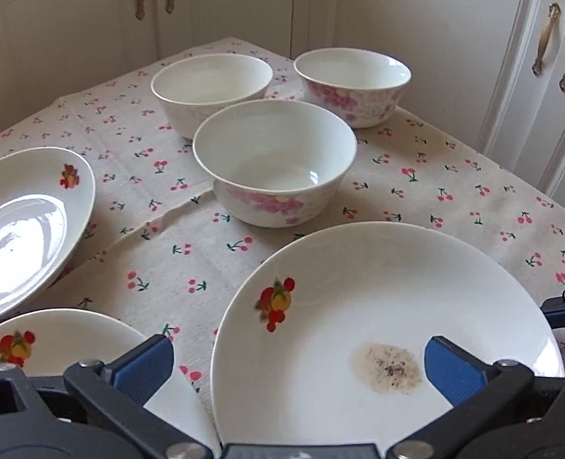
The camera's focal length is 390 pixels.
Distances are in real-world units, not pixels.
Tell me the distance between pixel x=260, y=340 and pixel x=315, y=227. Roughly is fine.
I get 10 cm.
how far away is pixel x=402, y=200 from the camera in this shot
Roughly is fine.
Close to 29 cm.
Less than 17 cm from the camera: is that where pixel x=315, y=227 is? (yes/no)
no
